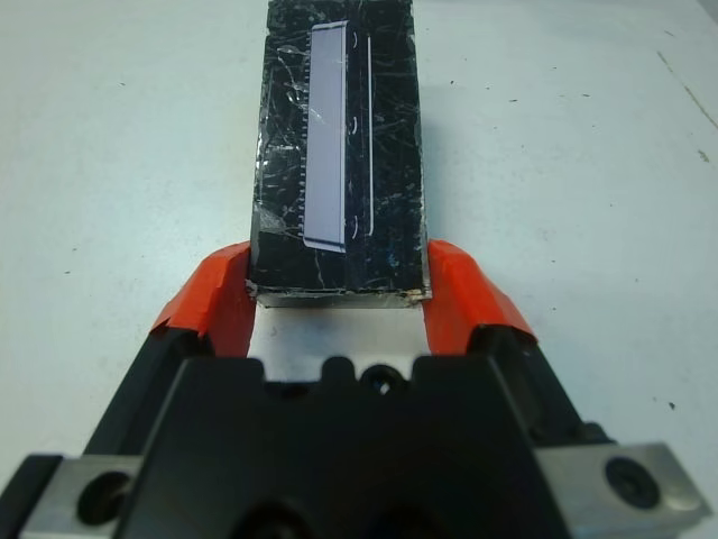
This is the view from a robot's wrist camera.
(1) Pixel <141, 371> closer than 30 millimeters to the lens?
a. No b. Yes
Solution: a
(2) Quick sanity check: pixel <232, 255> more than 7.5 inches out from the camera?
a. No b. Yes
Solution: a
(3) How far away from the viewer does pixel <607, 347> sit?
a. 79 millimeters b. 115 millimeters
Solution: b
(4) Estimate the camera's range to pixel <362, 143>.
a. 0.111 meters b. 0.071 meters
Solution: a
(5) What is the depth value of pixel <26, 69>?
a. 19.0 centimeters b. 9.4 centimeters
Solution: a
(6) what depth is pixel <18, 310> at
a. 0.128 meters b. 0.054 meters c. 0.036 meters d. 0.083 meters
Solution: a
